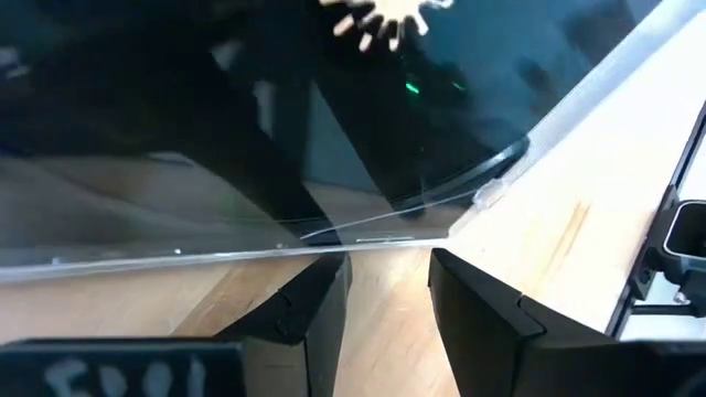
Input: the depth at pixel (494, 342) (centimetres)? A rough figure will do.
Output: Around 7 cm.
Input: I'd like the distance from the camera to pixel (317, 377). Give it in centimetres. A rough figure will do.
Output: Around 7 cm.
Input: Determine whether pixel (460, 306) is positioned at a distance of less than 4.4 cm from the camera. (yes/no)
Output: No.
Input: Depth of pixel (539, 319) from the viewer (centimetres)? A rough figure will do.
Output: Around 6 cm.
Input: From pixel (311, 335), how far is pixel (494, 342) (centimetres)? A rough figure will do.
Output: Around 3 cm.
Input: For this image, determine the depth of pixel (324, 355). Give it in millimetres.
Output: Around 74 mm.
